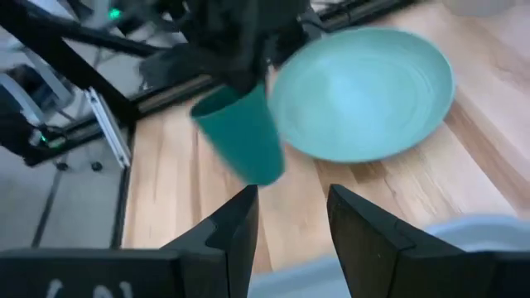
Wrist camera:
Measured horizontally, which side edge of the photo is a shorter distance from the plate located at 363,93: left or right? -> right
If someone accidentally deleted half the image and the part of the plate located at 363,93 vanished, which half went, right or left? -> right
